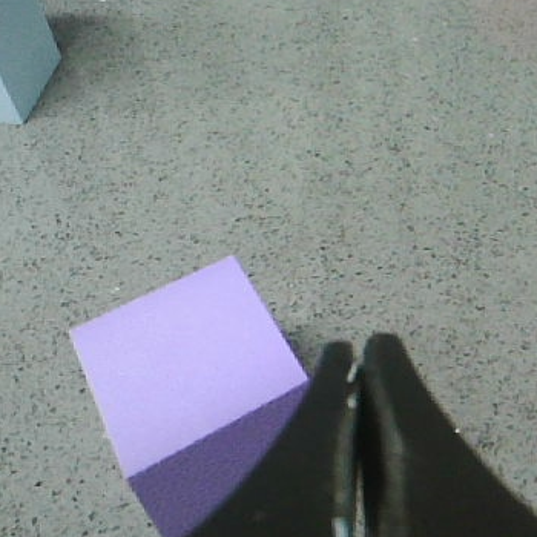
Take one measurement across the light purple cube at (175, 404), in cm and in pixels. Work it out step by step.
Actual size ≈ 6.0 cm
Opposite edges: (112, 442), (284, 339)
Apparent size = √((284 − 112)² + (442 − 339)²) = 200 px
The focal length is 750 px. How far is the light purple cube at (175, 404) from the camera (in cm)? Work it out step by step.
Depth = focal length × actual size / apparent size = 750 × 6.0 / 200 = 22.5 cm
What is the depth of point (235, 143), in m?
0.404
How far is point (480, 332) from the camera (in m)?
0.321
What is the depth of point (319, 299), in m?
0.334
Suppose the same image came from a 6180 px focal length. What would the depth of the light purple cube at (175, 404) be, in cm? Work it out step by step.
Depth = focal length × actual size / apparent size = 6180 × 6.0 / 200 = 185.4 cm
